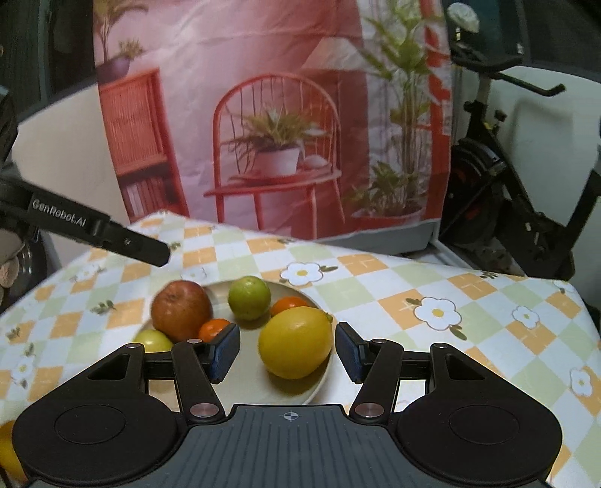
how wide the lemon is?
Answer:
5.6 cm wide.
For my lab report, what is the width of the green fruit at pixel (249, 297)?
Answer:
Close to 4.4 cm.
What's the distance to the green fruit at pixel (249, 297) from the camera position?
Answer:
I'd say 27.4 cm.
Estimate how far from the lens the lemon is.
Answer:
The lemon sits about 20.2 cm away.
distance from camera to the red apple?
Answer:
It's 24.6 cm away.
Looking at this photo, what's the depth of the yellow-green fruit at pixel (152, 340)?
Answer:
The yellow-green fruit at pixel (152, 340) sits about 21.8 cm away.
